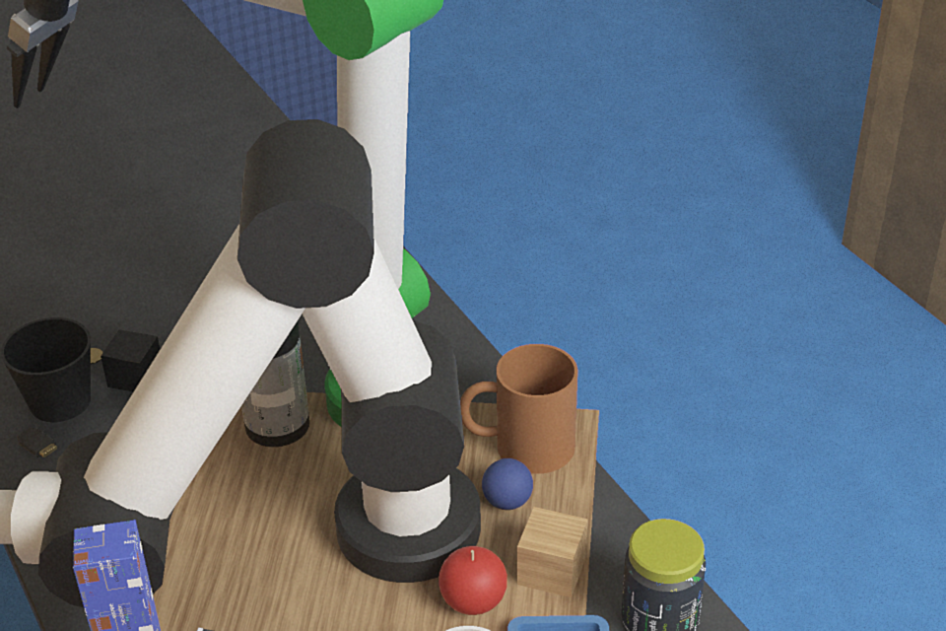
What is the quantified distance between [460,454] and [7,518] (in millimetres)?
387

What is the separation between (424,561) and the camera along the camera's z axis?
4.442 ft

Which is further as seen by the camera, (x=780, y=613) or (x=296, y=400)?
(x=780, y=613)

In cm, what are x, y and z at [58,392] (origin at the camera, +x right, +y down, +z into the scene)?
(-41.3, 7.7, 151.5)

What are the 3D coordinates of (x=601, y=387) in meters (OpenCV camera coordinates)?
(0.225, 0.127, 2.661)

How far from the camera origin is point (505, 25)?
367.6cm

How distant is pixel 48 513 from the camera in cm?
126.3

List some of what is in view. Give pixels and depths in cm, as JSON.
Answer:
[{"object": "jar", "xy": [663, 578], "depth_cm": 125.7}, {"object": "ball", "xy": [507, 484], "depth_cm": 141.0}]

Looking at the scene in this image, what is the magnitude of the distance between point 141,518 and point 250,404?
0.841 ft

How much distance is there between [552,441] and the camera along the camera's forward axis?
4.768 ft

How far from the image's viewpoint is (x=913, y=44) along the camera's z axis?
8.532ft

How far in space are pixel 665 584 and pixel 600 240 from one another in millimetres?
1775

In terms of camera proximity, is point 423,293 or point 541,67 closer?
point 423,293

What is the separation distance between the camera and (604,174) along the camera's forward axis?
3175mm

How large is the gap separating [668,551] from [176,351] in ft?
1.435

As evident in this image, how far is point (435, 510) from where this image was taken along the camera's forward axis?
1.365 m

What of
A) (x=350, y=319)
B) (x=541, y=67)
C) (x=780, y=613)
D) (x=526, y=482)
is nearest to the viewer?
(x=350, y=319)

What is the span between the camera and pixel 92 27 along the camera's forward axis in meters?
2.190
